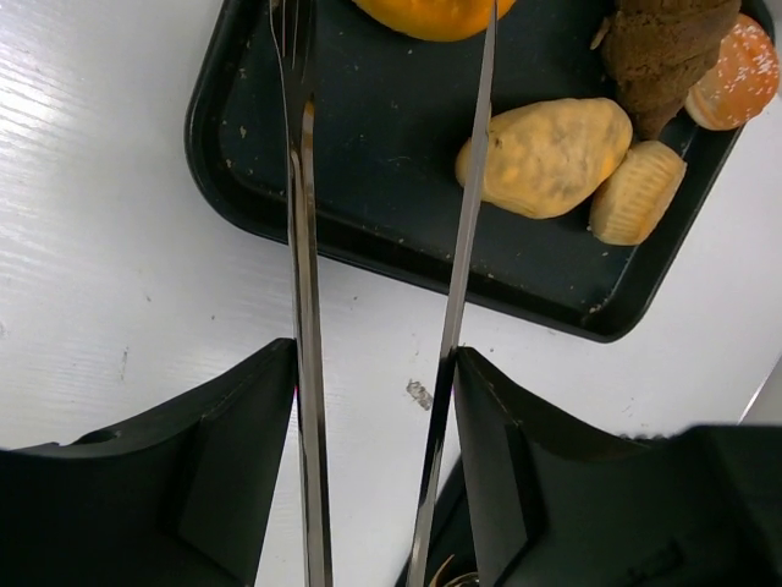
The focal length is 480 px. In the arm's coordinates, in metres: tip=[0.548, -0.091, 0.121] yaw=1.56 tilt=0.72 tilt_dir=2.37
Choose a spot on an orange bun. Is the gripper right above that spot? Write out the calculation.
Orange bun: at (739, 86)
Spot straight below the gripper: (270, 264)
Offset right in the picture ≈ 0.282 m
Offset up in the picture ≈ 0.084 m
Picture right, in the arm's axes = (cos(yaw), sin(yaw)) = (cos(1.56), sin(1.56)) = (0.011, 1.000)
Picture up, in the arm's axes = (-sin(yaw), cos(yaw)) = (-1.000, 0.011)
Move = offset right * picture right + offset up * picture up = 0.282 * (0.011, 1.000) + 0.084 * (-1.000, 0.011) = (-0.081, 0.283) m
Goal = tip + move = (0.548, -0.091) + (-0.081, 0.283) = (0.467, 0.192) m
Distance to move = sqrt((-0.081)^2 + 0.283^2) = 0.294 m
Lined up (within 0.02 m)? 0.294 >= 0.02, so no
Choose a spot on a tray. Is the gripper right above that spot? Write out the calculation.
Tray: at (397, 94)
Spot straight below the gripper: (270, 264)
Offset right in the picture ≈ 0.066 m
Offset up in the picture ≈ 0.076 m
Picture right, in the arm's axes = (cos(yaw), sin(yaw)) = (cos(1.56), sin(1.56)) = (0.011, 1.000)
Picture up, in the arm's axes = (-sin(yaw), cos(yaw)) = (-1.000, 0.011)
Move = offset right * picture right + offset up * picture up = 0.066 * (0.011, 1.000) + 0.076 * (-1.000, 0.011) = (-0.075, 0.067) m
Goal = tip + move = (0.548, -0.091) + (-0.075, 0.067) = (0.473, -0.024) m
Distance to move = sqrt((-0.075)^2 + 0.067^2) = 0.101 m
Lined up (within 0.02 m)? 0.101 >= 0.02, so no
